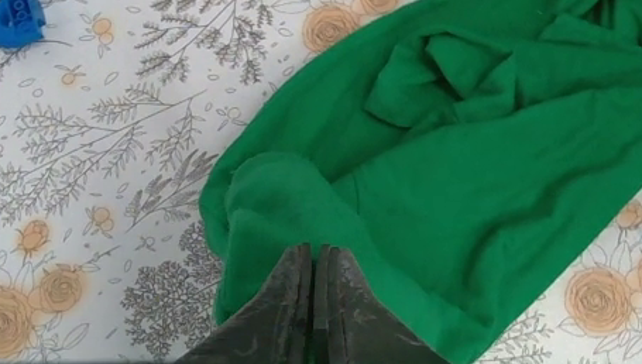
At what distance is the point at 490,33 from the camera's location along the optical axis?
14.52 inches

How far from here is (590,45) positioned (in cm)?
36.0

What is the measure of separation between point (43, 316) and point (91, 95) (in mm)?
145

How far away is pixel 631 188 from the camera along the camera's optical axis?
350 millimetres

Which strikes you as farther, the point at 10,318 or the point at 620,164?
the point at 10,318

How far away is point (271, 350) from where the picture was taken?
82 millimetres

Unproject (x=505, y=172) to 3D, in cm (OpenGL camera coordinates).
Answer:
(10.6, 0.5, -34.6)

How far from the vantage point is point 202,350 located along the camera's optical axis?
81mm

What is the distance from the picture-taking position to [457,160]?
0.34m

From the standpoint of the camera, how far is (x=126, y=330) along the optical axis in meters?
0.37

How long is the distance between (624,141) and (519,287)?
10.4cm

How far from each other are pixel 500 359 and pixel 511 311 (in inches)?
1.29

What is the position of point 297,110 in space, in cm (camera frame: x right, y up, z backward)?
(-1.5, 4.5, -38.4)

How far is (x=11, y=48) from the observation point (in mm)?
405

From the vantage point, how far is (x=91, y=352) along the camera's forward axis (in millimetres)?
368

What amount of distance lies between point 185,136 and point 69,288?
11.8cm

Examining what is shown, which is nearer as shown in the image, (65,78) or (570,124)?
(570,124)

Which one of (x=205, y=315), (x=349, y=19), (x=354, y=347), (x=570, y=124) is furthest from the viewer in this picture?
(x=349, y=19)

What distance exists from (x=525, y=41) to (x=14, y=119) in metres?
0.33

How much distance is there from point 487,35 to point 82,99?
0.863 ft

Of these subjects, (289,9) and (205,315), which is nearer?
(205,315)

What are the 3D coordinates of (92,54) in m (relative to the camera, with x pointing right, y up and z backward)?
(-0.154, 0.086, -0.410)

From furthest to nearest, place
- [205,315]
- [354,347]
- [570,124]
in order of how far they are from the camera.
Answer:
1. [205,315]
2. [570,124]
3. [354,347]
